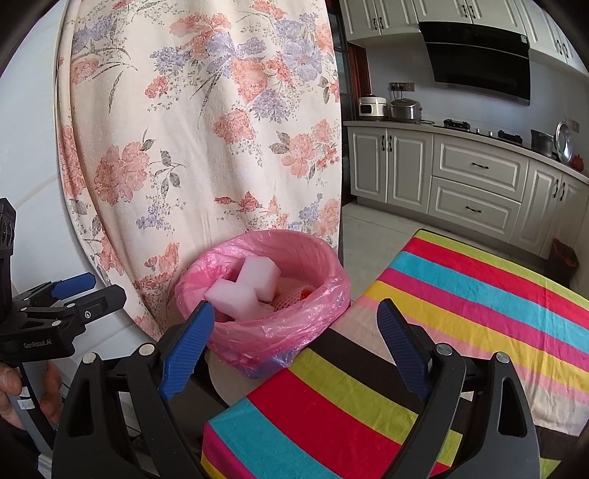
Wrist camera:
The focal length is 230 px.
**Relative to the surface at x=296, y=233, how far back does the surface at x=348, y=51 sit? Use inches.**
About 47.8 in

**Depth check: is the surface at x=461, y=172 in front of the surface at x=415, y=272 from the camera's point of view? Reply YES or NO.**
NO

**How far does the surface at x=258, y=240 lie from the point of view of this shot? Use inches.**
About 17.2 in

**The surface at x=233, y=382 — depth? Use inches.**
About 14.9 in

**How far from the camera would you say the surface at x=390, y=180 is? Use inches.**
About 67.2 in

